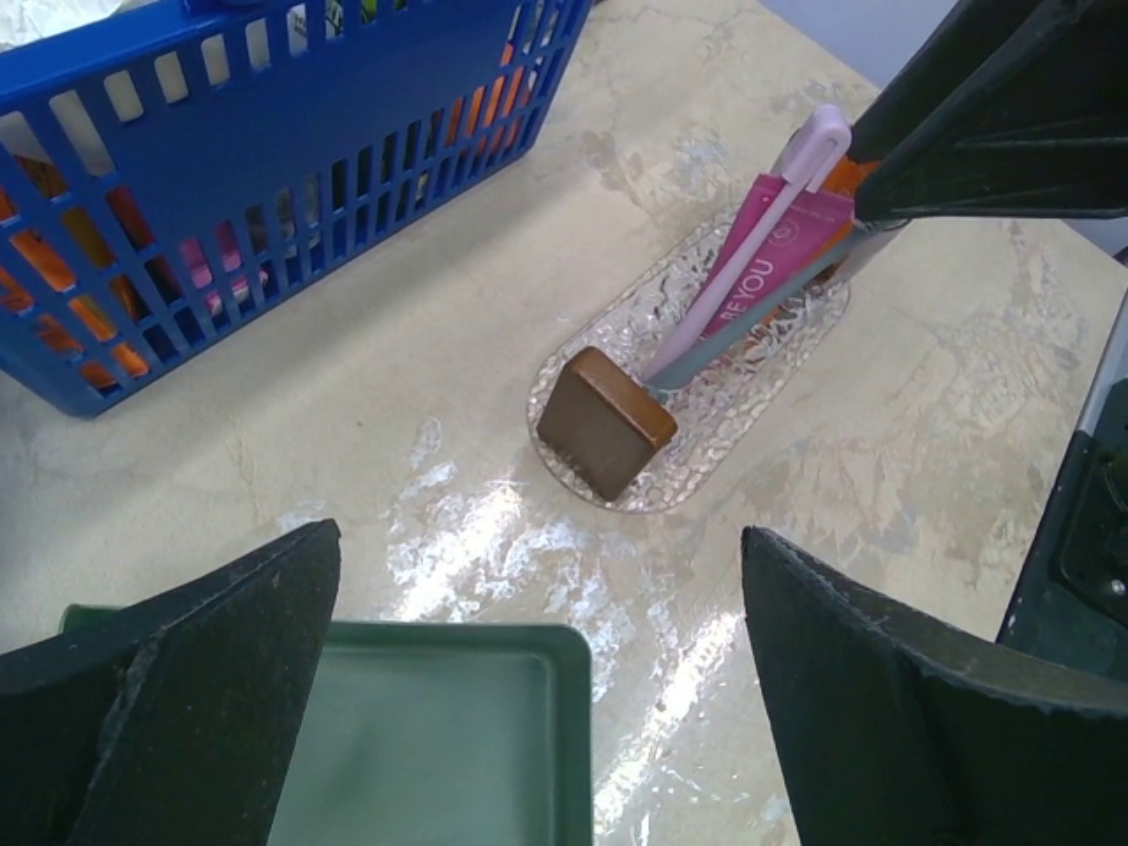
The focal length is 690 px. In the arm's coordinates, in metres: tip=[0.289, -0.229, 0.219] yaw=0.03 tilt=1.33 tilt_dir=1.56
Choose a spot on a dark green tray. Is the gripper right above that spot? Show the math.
Dark green tray: pixel (445, 735)
Spot straight below the gripper: (468, 676)
Gap right in the picture ~ -0.008 m
Gap up in the picture ~ -0.026 m
Picture right, in the arm's axes = (cos(yaw), sin(yaw)) = (cos(0.03), sin(0.03)) = (1.000, 0.030)
Picture up, in the arm's axes = (-sin(yaw), cos(yaw)) = (-0.030, 1.000)
Move = gap right * picture right + gap up * picture up = -0.008 * (1.000, 0.030) + (-0.026) * (-0.030, 1.000) = (-0.007, -0.026) m
New position = tip + move = (0.289, -0.229) + (-0.007, -0.026) = (0.282, -0.255) m
Length of the move = sqrt((-0.007)**2 + (-0.026)**2) = 0.027 m
Lined up (within 0.02 m)? 0.027 >= 0.02, so no
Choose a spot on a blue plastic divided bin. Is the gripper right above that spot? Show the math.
Blue plastic divided bin: pixel (205, 154)
Spot straight below the gripper: (468, 676)
Gap right in the picture ~ -0.120 m
Gap up in the picture ~ 0.163 m
Picture right, in the arm's axes = (cos(yaw), sin(yaw)) = (cos(0.03), sin(0.03)) = (1.000, 0.030)
Picture up, in the arm's axes = (-sin(yaw), cos(yaw)) = (-0.030, 1.000)
Move = gap right * picture right + gap up * picture up = -0.120 * (1.000, 0.030) + 0.163 * (-0.030, 1.000) = (-0.125, 0.159) m
New position = tip + move = (0.289, -0.229) + (-0.125, 0.159) = (0.164, -0.070) m
Length of the move = sqrt((-0.125)**2 + 0.159**2) = 0.202 m
Lined up (within 0.02 m)? 0.202 >= 0.02, so no
